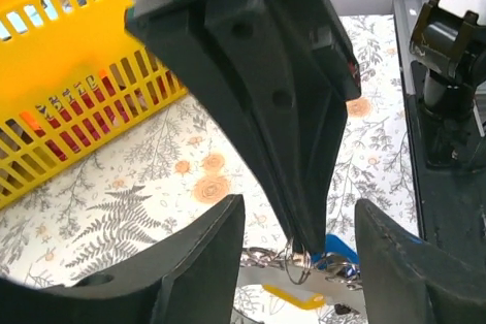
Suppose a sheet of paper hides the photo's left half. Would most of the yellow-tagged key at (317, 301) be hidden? no
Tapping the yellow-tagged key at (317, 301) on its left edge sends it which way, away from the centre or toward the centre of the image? away from the centre
